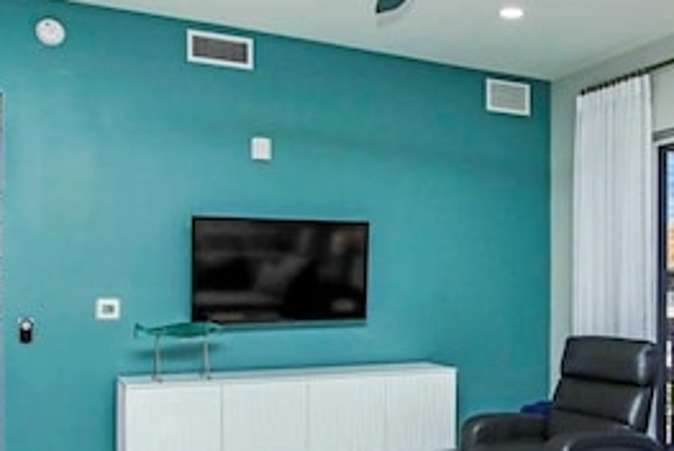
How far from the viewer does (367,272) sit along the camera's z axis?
5.35 m

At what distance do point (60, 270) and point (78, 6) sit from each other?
1.44m

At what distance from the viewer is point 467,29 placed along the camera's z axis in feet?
16.1

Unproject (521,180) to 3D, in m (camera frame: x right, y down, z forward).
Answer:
(1.36, -0.32, 5.84)

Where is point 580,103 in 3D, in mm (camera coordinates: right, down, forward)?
(1681, -833, 5480)

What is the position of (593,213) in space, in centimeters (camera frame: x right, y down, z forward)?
(172, -8, 527)

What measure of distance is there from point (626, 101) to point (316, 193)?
206cm

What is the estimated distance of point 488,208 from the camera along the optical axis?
572 cm

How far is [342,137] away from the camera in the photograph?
5.38m

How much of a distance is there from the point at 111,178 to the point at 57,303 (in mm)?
750

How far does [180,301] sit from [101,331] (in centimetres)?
46

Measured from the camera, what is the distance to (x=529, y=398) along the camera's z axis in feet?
18.9

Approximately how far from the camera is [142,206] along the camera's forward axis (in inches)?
195

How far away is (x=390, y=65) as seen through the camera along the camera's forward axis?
5525 millimetres

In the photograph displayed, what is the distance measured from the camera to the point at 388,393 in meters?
4.82

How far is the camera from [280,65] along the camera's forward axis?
207 inches

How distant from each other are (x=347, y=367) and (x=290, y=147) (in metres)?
1.42

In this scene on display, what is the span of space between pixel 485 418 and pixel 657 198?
1.85m
